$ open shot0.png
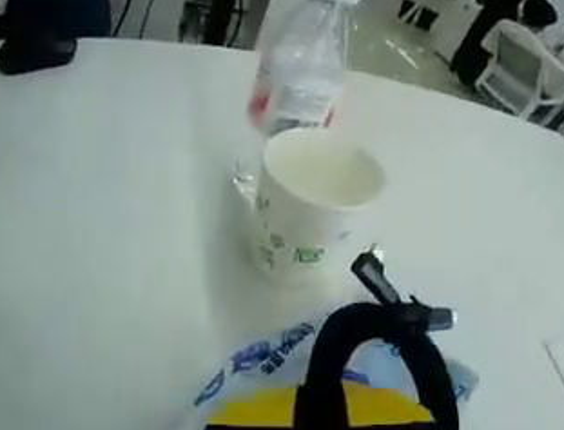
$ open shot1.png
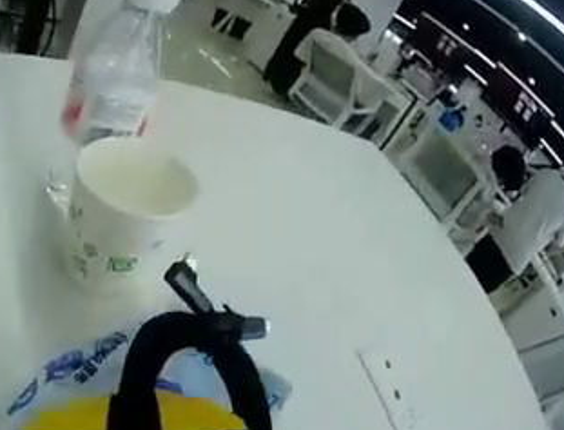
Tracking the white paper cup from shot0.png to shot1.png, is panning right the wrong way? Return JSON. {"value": "yes"}
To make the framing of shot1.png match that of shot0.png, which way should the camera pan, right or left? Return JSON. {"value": "left"}
